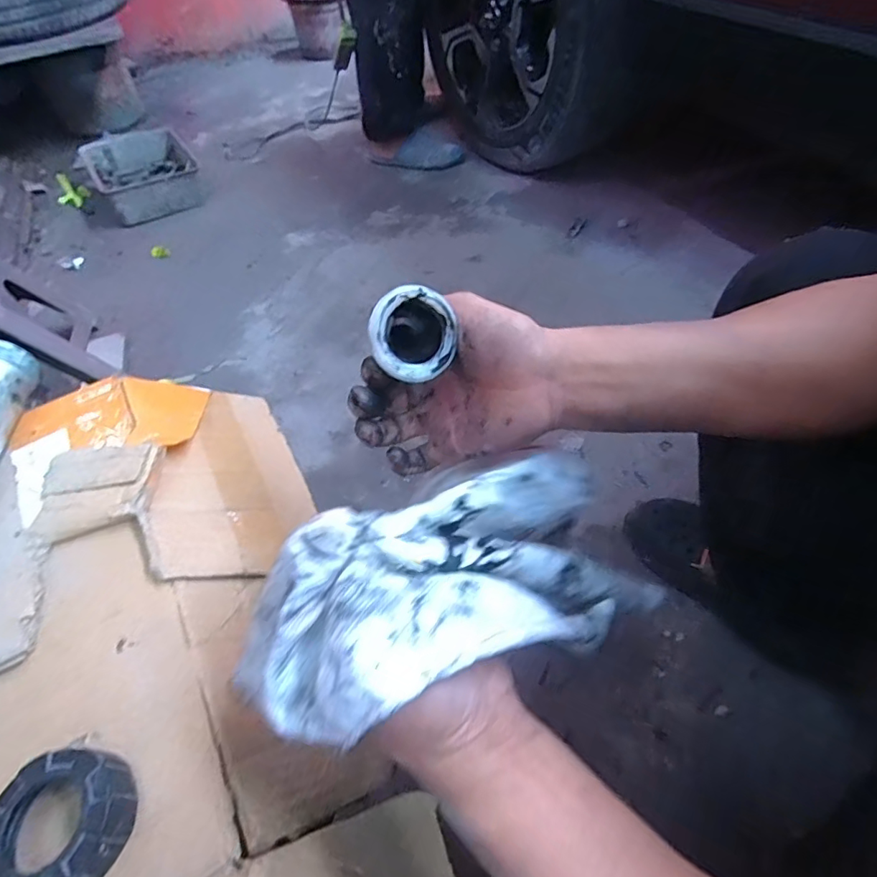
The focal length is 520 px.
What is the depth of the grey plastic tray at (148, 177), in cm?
153.8
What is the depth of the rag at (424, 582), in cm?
30.2
